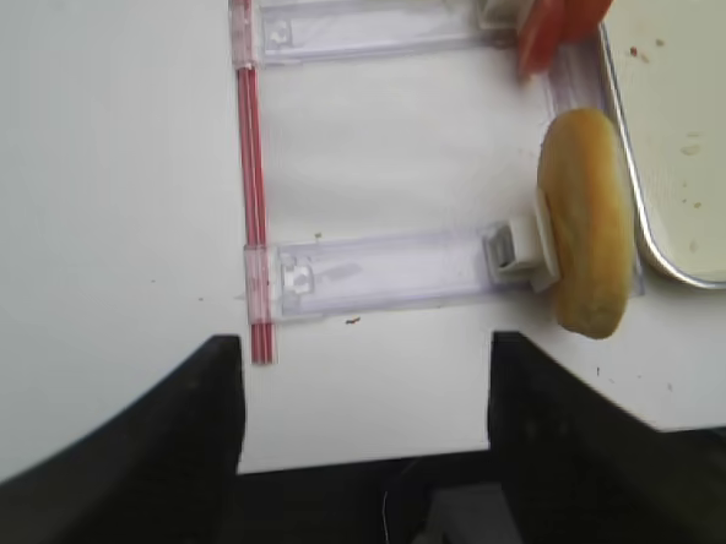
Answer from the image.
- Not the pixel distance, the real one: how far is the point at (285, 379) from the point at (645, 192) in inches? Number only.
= 8.0
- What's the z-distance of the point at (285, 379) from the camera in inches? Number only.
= 11.4
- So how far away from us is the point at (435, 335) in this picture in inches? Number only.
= 11.6
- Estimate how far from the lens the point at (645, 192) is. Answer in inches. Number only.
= 12.1
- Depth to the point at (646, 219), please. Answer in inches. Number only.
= 11.1
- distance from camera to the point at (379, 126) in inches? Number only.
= 12.3
